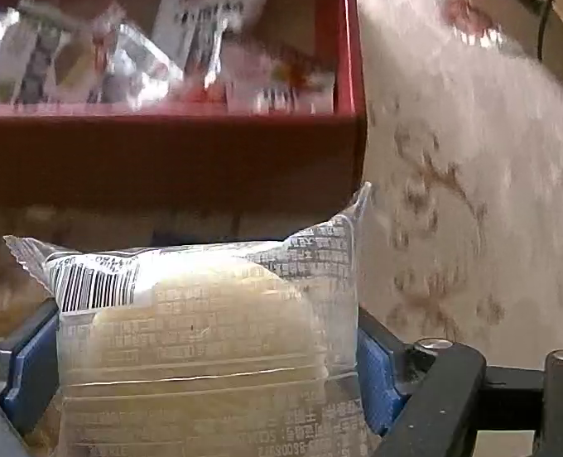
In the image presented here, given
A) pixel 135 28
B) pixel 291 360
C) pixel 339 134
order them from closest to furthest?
pixel 291 360 < pixel 339 134 < pixel 135 28

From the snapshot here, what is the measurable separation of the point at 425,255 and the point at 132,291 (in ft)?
0.574

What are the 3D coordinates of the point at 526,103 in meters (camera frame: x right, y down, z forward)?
(0.132, -0.063, 0.306)

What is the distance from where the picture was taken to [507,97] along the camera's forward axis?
0.309 meters

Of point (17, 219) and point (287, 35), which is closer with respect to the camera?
point (17, 219)

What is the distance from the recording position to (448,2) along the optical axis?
353 millimetres

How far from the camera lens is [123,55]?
0.302 m

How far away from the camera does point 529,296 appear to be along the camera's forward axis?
252 millimetres

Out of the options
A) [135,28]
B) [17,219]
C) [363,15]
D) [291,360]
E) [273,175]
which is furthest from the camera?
[363,15]

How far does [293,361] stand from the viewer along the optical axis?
0.112 meters

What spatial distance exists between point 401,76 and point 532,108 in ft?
0.239

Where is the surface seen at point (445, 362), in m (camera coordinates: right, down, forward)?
(0.026, 0.021, 0.094)

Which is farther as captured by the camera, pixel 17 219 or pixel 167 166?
pixel 17 219

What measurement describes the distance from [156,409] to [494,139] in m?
0.239

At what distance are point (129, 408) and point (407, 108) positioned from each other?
23.7 centimetres

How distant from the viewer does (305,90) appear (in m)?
0.303

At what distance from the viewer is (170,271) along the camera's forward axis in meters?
0.117

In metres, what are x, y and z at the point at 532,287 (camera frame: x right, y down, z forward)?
(0.109, 0.027, 0.253)

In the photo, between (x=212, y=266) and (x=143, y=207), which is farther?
(x=143, y=207)

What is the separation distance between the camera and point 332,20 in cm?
33.1

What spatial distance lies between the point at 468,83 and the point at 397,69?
0.039m

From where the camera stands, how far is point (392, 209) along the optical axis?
277mm

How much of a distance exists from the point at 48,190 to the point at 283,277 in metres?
0.187
